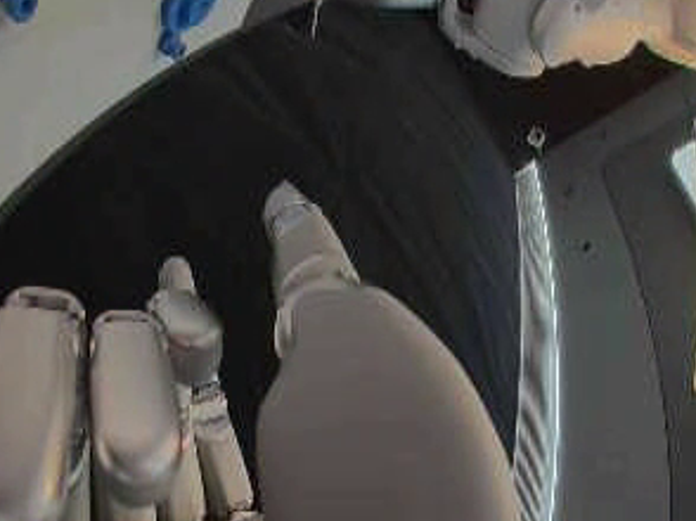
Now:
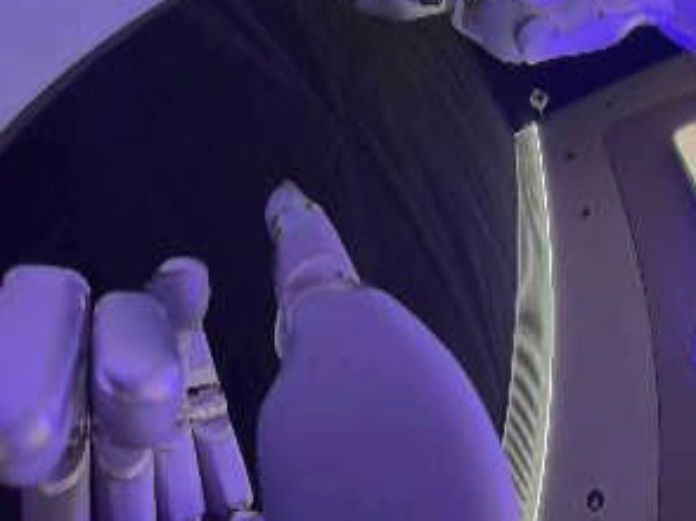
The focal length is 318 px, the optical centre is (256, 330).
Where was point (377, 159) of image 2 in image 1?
[375, 209]
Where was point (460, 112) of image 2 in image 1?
[458, 156]
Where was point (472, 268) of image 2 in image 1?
[473, 311]
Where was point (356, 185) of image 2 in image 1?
[354, 236]
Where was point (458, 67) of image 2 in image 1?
[455, 111]
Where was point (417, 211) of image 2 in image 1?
[417, 258]
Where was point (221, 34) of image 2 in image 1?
[222, 91]
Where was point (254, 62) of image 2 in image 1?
[254, 118]
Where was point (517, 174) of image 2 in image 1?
[517, 214]
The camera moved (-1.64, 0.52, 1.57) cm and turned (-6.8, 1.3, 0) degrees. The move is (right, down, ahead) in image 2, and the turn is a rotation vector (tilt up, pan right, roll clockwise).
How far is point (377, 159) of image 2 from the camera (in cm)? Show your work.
In image 1: (375, 209)
Lens distortion: too large to triangulate
Depth by eye ≈ 86.9 cm
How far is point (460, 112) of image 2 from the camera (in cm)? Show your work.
In image 1: (458, 156)
Lens distortion: too large to triangulate
Depth by eye ≈ 130.1 cm
